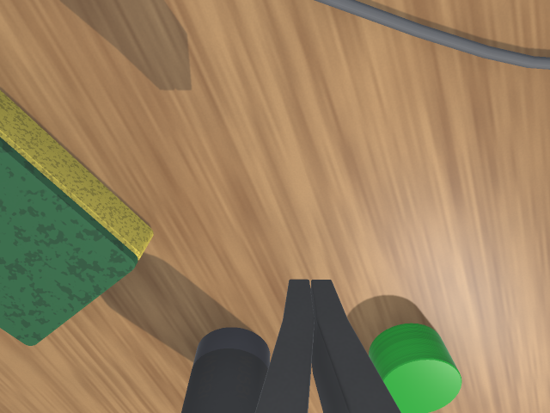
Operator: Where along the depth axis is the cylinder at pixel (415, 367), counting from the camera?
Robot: I'd say 18.2 cm.
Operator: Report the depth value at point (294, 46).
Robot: Looks like 14.1 cm.
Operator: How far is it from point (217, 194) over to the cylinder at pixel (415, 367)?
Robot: The distance is about 12.8 cm.
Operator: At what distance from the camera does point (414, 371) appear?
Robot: The camera is 18.3 cm from point (414, 371).
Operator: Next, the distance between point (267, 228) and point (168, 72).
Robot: Just about 8.0 cm.
